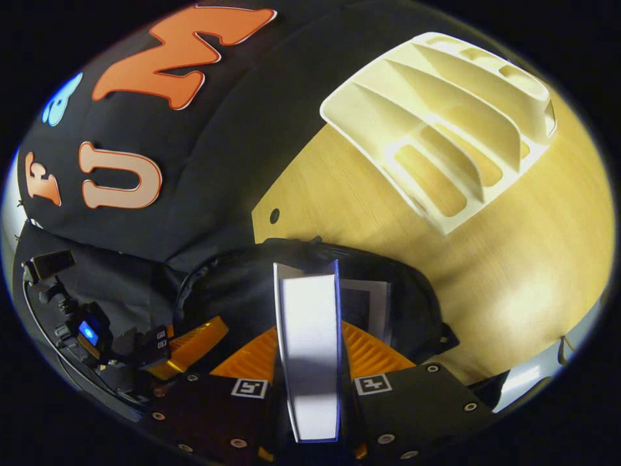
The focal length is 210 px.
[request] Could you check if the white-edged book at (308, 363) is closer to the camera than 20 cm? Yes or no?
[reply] yes
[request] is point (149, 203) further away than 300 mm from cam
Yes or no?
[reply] yes
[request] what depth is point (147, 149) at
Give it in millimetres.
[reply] I'd say 366 mm.
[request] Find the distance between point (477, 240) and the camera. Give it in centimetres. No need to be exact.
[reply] Roughly 24 cm from the viewpoint.
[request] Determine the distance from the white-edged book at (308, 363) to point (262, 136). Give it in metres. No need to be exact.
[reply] Just about 0.58 m.
